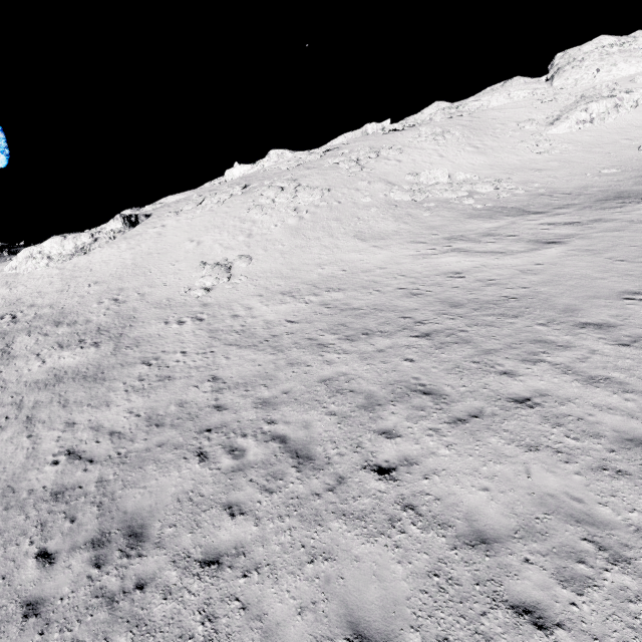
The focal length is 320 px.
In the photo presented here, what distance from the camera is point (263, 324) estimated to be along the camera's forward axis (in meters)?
16.1

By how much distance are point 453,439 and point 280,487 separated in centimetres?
434

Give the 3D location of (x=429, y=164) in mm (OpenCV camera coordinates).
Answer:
(11263, -16246, 33219)

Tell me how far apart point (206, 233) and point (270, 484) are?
2629 cm

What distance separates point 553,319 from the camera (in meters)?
11.1

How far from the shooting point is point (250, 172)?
46.8 metres

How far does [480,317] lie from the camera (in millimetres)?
12289

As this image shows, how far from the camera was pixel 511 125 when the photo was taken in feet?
127

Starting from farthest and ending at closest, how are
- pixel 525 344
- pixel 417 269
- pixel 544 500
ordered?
pixel 417 269 > pixel 525 344 > pixel 544 500

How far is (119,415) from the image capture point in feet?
39.0

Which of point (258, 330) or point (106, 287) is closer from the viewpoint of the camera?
point (258, 330)

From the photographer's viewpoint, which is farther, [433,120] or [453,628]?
[433,120]

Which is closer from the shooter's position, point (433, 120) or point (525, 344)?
point (525, 344)

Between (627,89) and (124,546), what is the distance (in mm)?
57224

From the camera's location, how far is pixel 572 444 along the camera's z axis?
7098 mm

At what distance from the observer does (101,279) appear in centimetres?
2647

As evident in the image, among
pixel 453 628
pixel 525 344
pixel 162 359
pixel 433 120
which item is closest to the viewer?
pixel 453 628

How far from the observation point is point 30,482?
384 inches

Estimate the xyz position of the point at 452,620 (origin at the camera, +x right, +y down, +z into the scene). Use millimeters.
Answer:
(2024, 4595, 4926)

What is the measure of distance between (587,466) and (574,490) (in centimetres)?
71

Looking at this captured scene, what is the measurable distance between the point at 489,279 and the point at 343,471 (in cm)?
1166

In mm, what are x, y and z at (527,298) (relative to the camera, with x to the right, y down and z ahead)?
(8178, -895, 12734)

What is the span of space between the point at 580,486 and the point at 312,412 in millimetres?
6372
